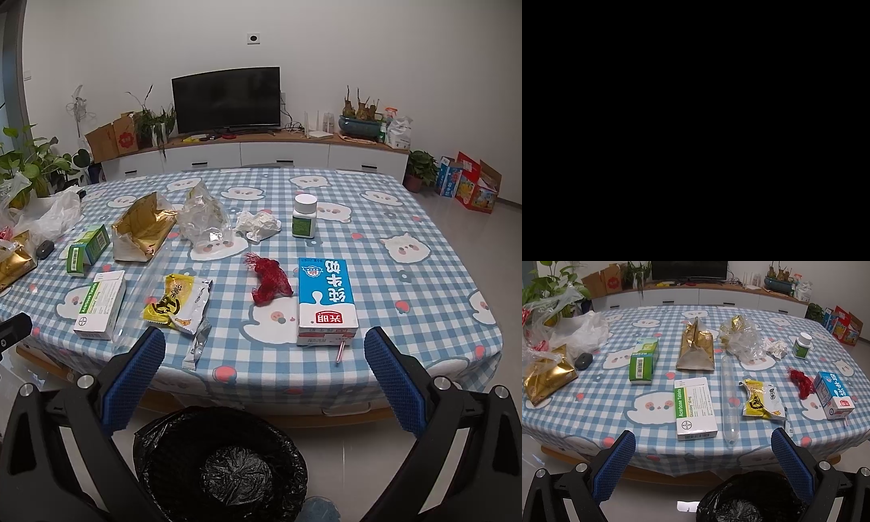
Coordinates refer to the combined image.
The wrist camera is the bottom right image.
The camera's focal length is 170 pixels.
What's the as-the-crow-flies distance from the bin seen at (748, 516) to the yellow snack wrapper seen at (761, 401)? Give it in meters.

~0.514 m

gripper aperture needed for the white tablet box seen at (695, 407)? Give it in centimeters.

Just about 6.0 cm.

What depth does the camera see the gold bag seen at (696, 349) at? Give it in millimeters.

Depth: 320 mm.

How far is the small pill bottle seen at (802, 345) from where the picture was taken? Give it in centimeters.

It's roughly 39.8 cm from the lens.

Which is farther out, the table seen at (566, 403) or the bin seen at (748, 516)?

the bin

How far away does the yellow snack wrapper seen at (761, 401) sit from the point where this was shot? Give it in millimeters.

311 mm or so.

